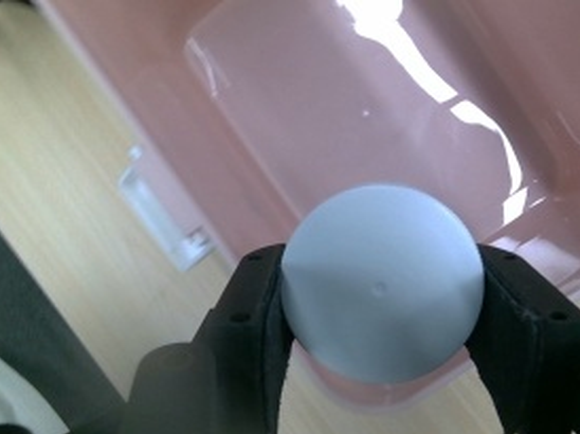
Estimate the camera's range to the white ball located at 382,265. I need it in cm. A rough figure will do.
9 centimetres

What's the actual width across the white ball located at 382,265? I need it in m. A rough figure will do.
0.04 metres

